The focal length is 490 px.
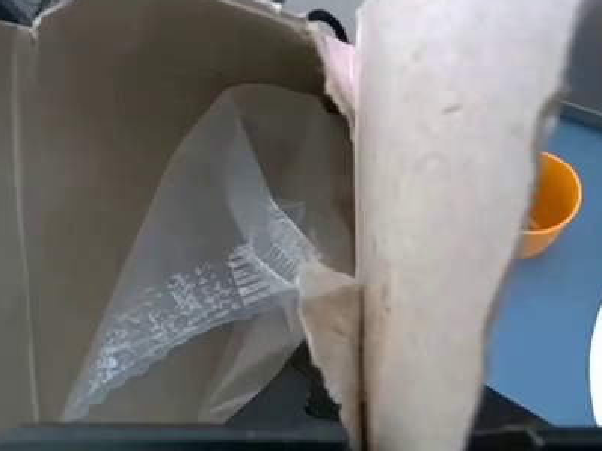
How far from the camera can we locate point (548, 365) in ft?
1.449

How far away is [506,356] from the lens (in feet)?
1.495

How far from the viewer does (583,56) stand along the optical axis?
448 millimetres

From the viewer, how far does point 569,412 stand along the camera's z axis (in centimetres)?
41.9

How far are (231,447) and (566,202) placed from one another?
0.460 meters

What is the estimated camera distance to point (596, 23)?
1.358ft

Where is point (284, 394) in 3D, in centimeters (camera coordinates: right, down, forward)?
(-0.2, 2.3, 6.5)

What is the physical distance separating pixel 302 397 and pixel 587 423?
45.4 centimetres

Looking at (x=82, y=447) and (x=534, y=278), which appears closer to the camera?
(x=82, y=447)

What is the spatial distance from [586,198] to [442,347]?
52.5 centimetres

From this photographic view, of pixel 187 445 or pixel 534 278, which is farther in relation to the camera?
pixel 534 278

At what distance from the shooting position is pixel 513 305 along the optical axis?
47.3 centimetres

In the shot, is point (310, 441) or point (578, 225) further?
point (578, 225)

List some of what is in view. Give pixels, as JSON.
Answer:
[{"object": "pink cereal box", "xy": [201, 257]}]

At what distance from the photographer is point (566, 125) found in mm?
532

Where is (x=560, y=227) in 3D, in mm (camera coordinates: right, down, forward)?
(214, 1, 397)

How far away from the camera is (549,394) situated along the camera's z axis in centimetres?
43.0
